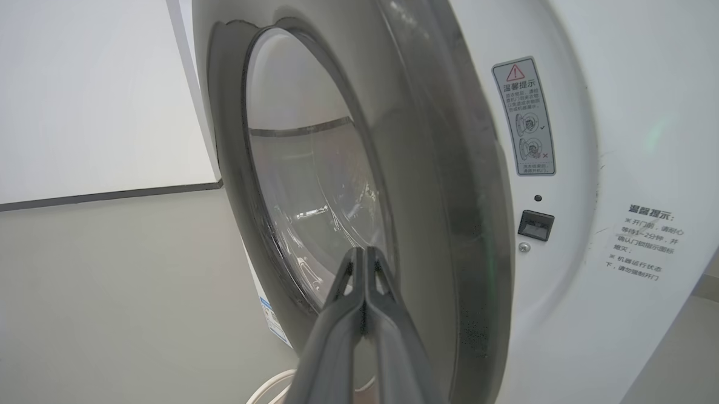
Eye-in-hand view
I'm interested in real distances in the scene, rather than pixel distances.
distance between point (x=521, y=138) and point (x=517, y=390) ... 9.2 in
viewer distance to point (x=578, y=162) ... 7.8 in
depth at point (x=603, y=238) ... 7.7 in
